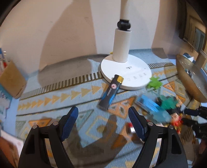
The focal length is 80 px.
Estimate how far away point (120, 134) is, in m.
0.12
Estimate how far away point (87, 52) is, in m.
0.26
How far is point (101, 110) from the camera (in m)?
0.16
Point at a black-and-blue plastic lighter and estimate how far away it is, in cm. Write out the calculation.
Pixel: (110, 92)
Opposite edges: (101, 109), (119, 75)
Apparent size = sqrt((119 - 101)**2 + (109 - 75)**2) = 38 px
True size ~ 8.4 cm
Distance from the camera = focal length * true size / apparent size = 80 * 8.4 / 38 = 17.7 cm
